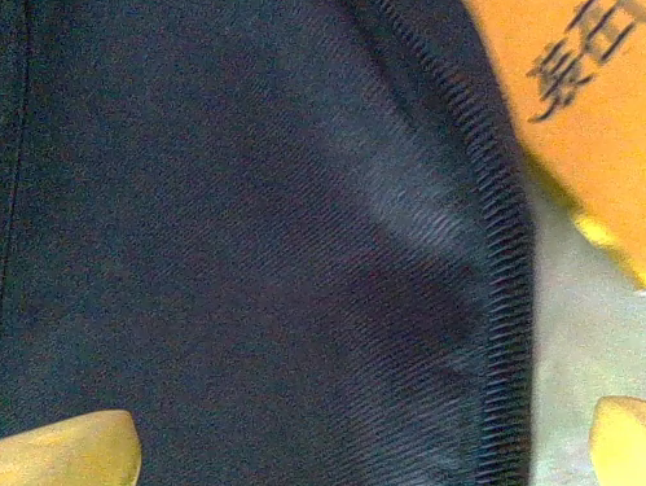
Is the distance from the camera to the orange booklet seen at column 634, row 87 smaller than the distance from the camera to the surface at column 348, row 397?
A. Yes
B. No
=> A.
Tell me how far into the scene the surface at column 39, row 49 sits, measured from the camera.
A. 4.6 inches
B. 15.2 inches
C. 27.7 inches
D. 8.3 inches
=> D.
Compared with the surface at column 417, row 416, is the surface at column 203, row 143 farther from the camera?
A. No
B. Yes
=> B.
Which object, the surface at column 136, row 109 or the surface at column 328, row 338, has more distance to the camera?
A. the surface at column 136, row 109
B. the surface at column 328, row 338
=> A.
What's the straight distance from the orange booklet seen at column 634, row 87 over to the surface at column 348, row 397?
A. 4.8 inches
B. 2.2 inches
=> A.
